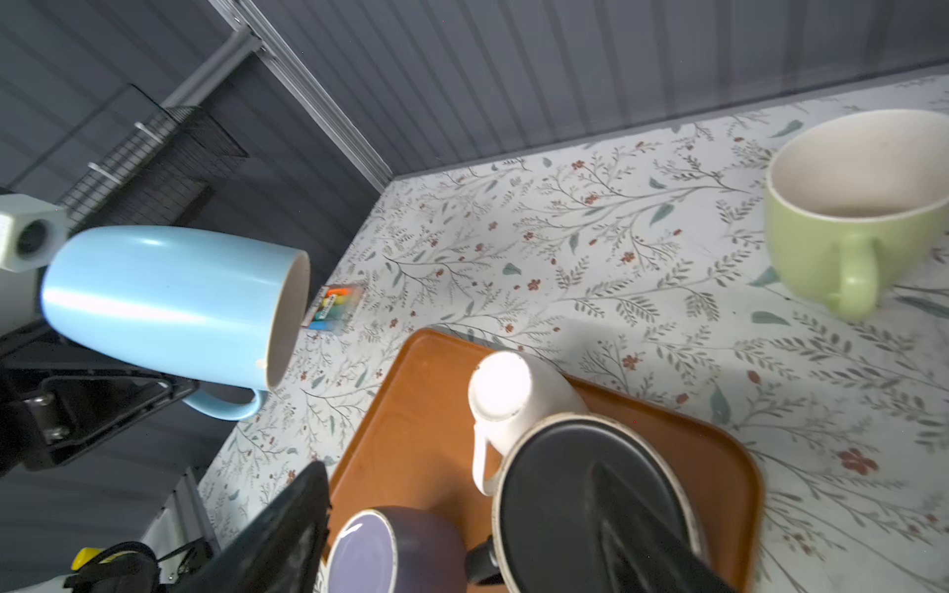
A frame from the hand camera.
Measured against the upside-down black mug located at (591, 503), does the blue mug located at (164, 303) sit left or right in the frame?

Left

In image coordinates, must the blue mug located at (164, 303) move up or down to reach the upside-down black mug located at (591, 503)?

Down

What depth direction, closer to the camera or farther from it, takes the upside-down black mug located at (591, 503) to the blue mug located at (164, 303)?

Farther

